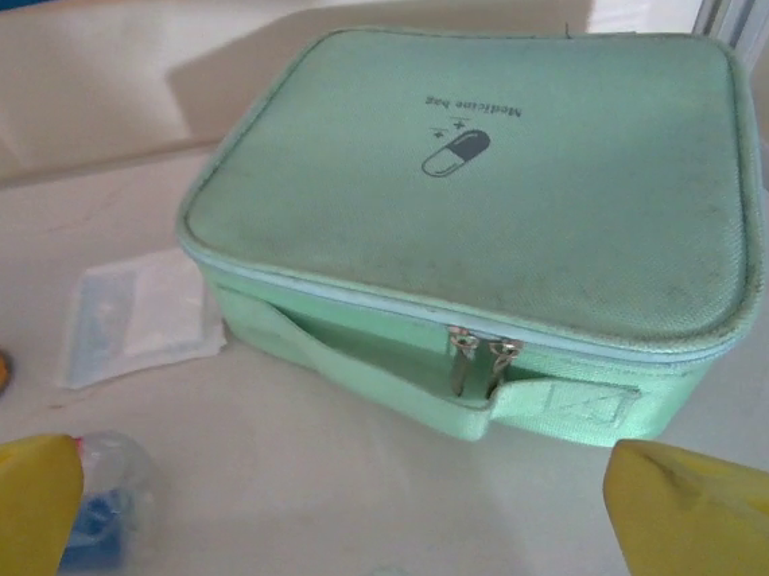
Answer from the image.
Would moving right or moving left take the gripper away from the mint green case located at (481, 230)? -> left
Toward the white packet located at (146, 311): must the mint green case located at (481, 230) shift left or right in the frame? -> left
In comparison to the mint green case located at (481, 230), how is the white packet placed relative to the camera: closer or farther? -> farther
